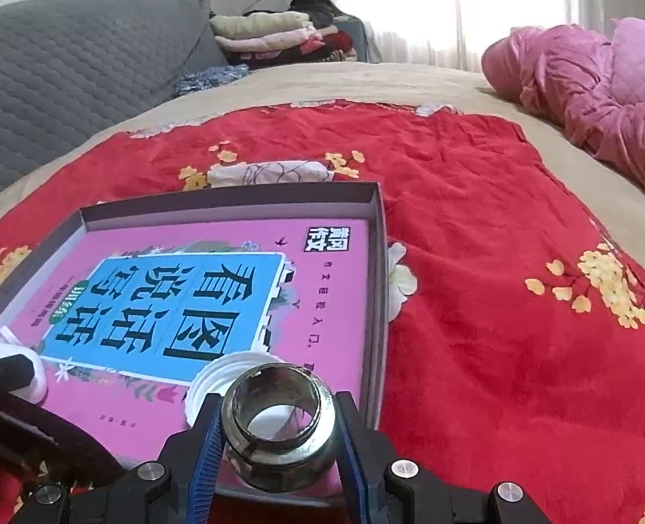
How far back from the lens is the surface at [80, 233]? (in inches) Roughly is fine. 12 inches
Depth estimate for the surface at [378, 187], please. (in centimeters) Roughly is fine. 26 centimeters
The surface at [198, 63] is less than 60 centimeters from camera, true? No
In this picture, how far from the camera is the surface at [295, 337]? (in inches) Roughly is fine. 7 inches
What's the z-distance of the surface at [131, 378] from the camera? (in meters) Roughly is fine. 0.16 meters
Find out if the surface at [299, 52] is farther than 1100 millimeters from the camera Yes
